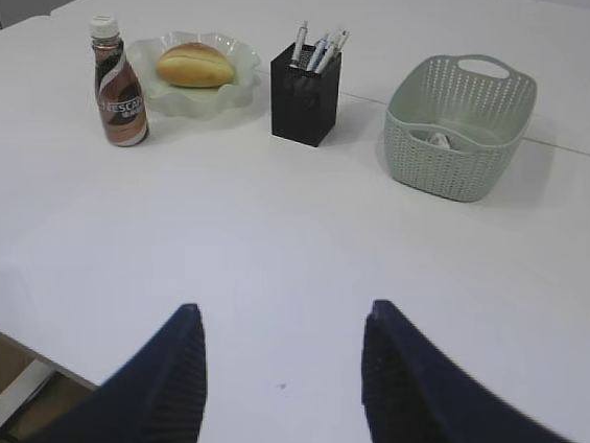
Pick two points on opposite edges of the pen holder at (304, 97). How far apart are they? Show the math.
Actual size: about 13.0 cm
Opposite edges: (298, 141), (307, 45)
Size in the image = sqrt((307 - 298)^2 + (141 - 45)^2) = 96 px
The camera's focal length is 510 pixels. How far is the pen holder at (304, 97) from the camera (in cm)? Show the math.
Distance from the camera = focal length * actual size / size in the image = 510 * 13.0 / 96 = 69.1 cm
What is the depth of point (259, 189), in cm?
62.8
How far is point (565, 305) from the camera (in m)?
0.50
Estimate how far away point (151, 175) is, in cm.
64.5
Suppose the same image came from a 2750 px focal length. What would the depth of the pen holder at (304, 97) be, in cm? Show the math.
Distance from the camera = focal length * actual size / size in the image = 2750 * 13.0 / 96 = 372.4 cm
